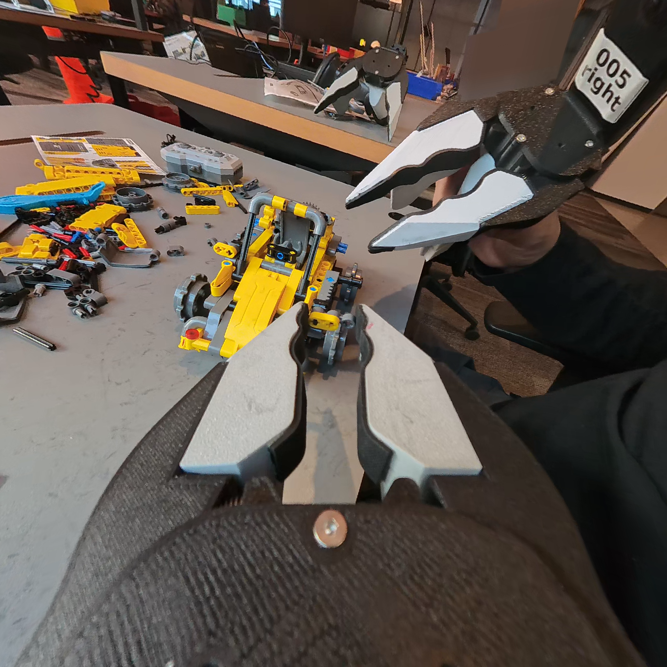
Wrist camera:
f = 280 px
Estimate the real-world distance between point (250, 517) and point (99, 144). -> 0.621 m.
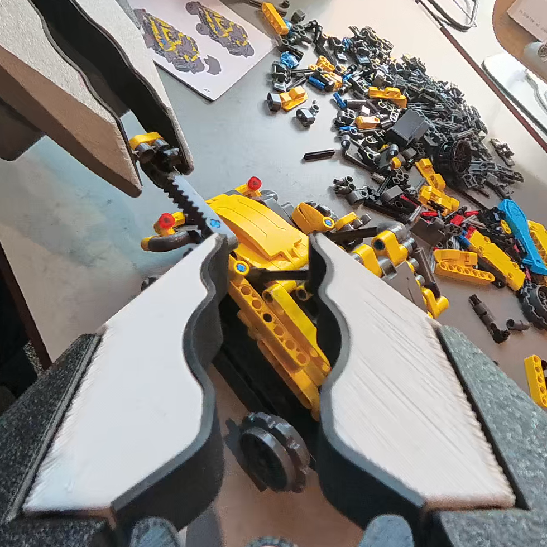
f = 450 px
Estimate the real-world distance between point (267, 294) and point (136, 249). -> 0.088 m.
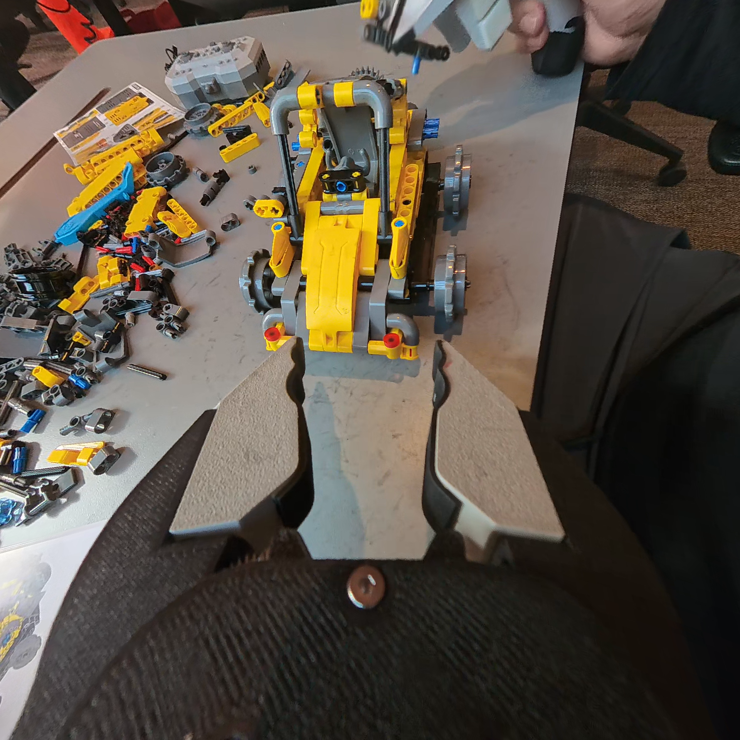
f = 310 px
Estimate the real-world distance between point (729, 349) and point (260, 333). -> 0.272 m.
